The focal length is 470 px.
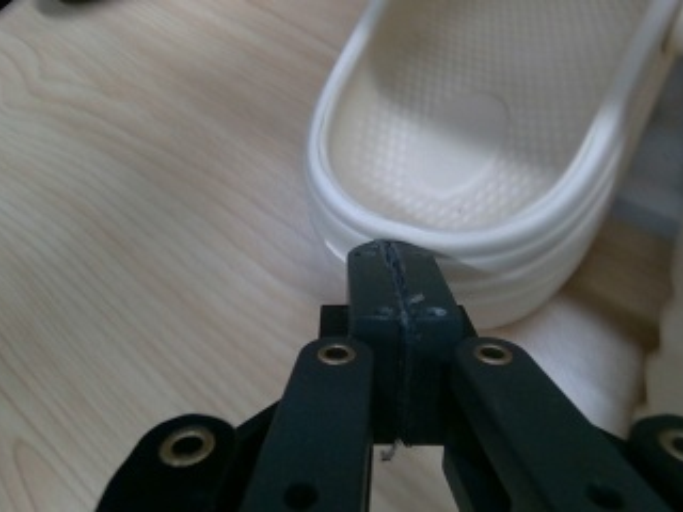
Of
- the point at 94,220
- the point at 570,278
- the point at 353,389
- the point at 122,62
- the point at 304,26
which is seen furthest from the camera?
the point at 122,62

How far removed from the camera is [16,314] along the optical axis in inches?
7.88

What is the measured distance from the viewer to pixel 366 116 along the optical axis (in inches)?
6.42

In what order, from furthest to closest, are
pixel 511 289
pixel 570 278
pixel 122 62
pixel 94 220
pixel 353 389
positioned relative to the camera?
pixel 122 62, pixel 94 220, pixel 570 278, pixel 511 289, pixel 353 389

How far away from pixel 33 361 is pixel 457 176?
18.1 centimetres

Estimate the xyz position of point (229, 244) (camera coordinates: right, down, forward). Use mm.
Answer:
(-45, -5, 190)

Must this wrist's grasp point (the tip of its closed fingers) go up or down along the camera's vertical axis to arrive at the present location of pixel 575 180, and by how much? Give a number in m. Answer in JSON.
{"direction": "up", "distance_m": 0.023}

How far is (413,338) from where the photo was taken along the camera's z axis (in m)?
0.077

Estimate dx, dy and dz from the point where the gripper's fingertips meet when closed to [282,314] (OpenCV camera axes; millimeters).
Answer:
(-32, 15, 59)

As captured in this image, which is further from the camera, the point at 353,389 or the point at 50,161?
the point at 50,161

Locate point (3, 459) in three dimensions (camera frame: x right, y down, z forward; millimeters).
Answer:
(-125, 75, 172)

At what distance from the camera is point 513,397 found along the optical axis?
62 mm

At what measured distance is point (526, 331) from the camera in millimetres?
144

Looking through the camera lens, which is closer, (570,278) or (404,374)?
(404,374)

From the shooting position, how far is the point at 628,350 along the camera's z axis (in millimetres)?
139

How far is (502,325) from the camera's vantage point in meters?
0.145

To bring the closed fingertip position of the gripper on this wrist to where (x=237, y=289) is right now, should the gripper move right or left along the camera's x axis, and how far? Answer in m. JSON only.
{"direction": "left", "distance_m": 0.051}

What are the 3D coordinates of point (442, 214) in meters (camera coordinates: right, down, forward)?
(0.033, -0.014, 0.150)

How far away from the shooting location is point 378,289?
0.089m

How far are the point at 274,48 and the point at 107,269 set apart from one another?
0.135m

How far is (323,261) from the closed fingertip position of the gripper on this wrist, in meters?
0.067

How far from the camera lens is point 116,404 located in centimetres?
17.1

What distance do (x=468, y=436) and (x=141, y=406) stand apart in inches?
5.35

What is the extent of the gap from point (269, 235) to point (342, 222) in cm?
6.8

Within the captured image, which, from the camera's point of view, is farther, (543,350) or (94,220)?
(94,220)

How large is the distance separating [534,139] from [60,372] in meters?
0.197

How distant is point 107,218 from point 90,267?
2.4 centimetres
